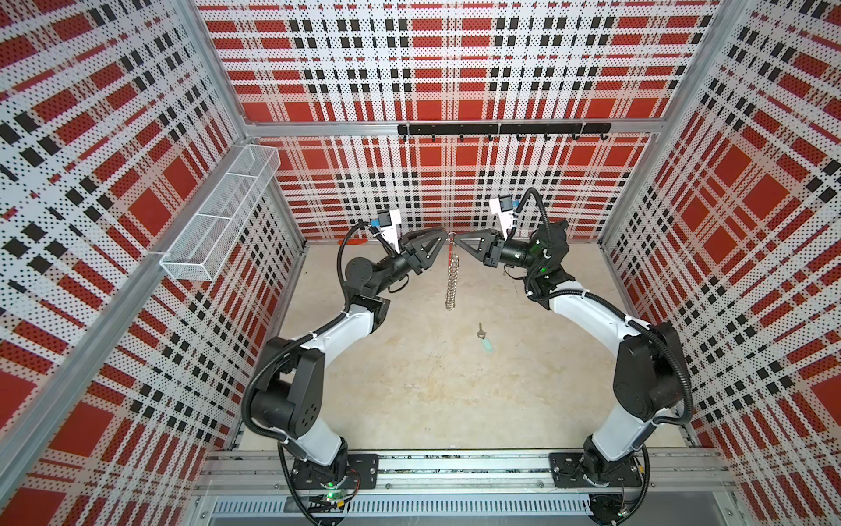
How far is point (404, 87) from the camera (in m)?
0.855
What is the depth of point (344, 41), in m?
0.773
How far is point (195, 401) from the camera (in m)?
0.742
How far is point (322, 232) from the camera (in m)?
1.277
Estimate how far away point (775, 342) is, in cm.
63.9
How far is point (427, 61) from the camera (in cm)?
80.8
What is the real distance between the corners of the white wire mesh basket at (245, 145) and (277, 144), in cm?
8.1
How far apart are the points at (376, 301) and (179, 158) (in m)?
0.543
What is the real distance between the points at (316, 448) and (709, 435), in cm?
92.7
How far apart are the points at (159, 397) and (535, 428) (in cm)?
84.3
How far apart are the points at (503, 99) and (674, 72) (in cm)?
43.6
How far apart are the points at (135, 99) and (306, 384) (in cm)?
64.4
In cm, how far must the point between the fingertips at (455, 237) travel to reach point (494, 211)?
10.3
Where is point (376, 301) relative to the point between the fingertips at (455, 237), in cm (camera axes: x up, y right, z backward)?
-14.0, -17.1, 2.4
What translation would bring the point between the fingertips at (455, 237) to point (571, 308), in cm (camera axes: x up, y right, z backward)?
-14.5, 21.3, 10.7
